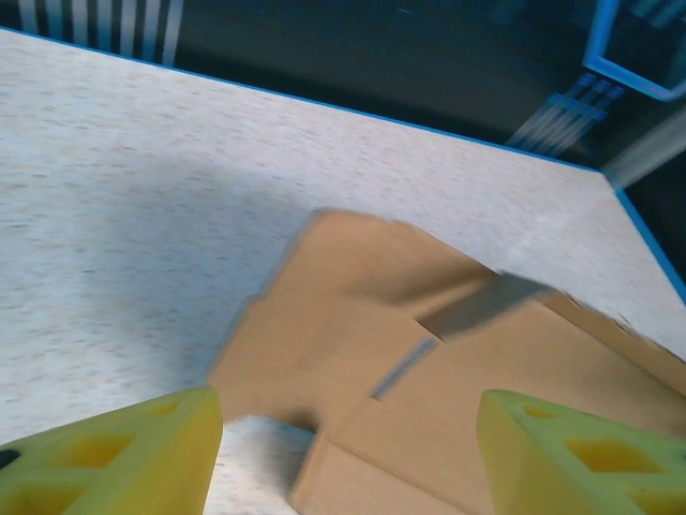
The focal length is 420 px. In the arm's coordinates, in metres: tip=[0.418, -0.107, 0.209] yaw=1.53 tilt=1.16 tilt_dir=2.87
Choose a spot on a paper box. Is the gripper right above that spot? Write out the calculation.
Paper box: pixel (313, 354)
Where the gripper would land: (190, 497)
Offset right in the picture ≈ 0.037 m
Offset up in the picture ≈ 0.064 m
Picture right, in the arm's axes = (cos(yaw), sin(yaw)) = (cos(1.53), sin(1.53)) = (0.041, 0.999)
Picture up, in the arm's axes = (-sin(yaw), cos(yaw)) = (-0.999, 0.041)
Move = offset right × picture right + offset up × picture up = 0.037 × (0.041, 0.999) + 0.064 × (-0.999, 0.041) = (-0.062, 0.040) m
New position = tip + move = (0.418, -0.107) + (-0.062, 0.040) = (0.356, -0.067) m
Length of the move = √((-0.062)² + 0.040²) = 0.074 m
Lined up (within 0.02 m)? 0.074 ≥ 0.02, so no
